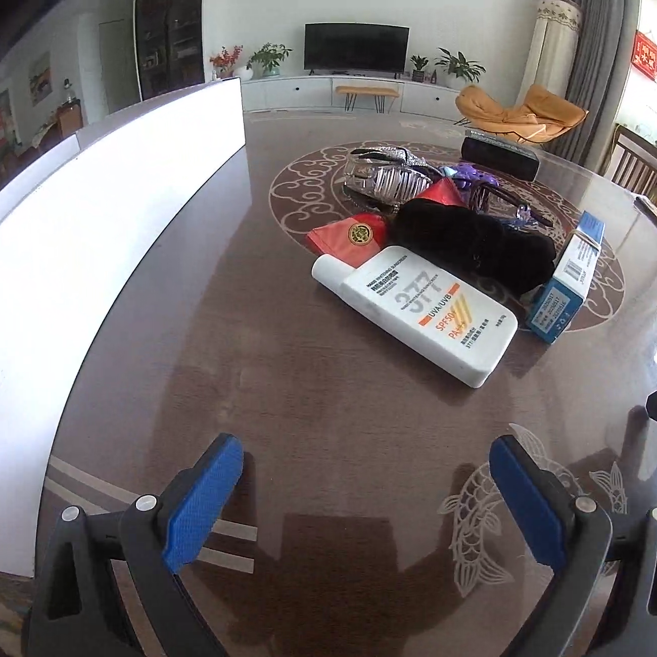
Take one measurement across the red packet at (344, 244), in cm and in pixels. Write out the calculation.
Physical span ≈ 4.1 cm
Opposite edges: (318, 253), (386, 231)
Span in pixels = √((386 − 318)² + (253 − 231)²) = 71 px
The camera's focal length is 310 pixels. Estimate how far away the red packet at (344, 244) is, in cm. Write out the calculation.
Depth = focal length × physical span / span in pixels = 310 × 4.1 / 71 = 17.9 cm
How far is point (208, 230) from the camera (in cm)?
20.1
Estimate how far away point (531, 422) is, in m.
0.133
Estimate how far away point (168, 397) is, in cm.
12.7
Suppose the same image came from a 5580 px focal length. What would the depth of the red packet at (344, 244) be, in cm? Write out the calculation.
Depth = focal length × physical span / span in pixels = 5580 × 4.1 / 71 = 322.2 cm
